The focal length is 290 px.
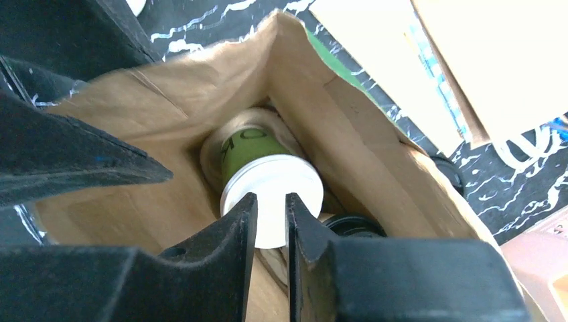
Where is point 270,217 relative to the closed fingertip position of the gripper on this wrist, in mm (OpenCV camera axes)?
(-3, 25, 84)

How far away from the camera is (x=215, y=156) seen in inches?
11.78

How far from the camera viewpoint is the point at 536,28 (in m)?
0.358

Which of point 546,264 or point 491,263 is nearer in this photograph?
point 491,263

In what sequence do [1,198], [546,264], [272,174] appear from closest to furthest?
[1,198]
[272,174]
[546,264]

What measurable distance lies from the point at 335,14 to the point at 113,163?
36.2 cm

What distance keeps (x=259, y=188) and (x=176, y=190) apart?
69 millimetres

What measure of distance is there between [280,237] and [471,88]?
0.927 ft

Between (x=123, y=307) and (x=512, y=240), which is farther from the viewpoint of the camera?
(x=512, y=240)

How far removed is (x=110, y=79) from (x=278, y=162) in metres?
0.128

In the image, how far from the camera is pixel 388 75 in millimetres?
376

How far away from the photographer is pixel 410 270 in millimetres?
32

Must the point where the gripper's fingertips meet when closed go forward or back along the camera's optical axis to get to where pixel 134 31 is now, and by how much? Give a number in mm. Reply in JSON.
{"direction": "back", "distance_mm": 46}

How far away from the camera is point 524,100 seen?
13.31 inches

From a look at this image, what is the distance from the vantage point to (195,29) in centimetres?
36.1

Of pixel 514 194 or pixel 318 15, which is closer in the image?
pixel 318 15

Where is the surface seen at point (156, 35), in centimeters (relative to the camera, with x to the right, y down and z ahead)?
(-15.9, -15.8, 35.7)

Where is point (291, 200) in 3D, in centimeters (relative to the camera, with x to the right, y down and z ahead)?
(0.3, 1.6, 13.2)

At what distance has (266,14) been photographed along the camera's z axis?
36.9 centimetres

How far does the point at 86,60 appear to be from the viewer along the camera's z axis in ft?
0.351

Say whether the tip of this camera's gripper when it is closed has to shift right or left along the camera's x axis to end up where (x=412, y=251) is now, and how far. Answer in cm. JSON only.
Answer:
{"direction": "right", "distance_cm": 2.2}

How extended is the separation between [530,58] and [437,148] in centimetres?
14.9

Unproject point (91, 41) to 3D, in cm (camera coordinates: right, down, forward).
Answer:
(-6.6, -4.2, 9.8)

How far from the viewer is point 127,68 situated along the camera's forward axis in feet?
0.381

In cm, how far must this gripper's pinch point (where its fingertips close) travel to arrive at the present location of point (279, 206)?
8.5

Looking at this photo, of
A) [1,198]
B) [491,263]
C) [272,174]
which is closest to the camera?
[491,263]

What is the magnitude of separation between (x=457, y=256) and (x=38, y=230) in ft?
1.495
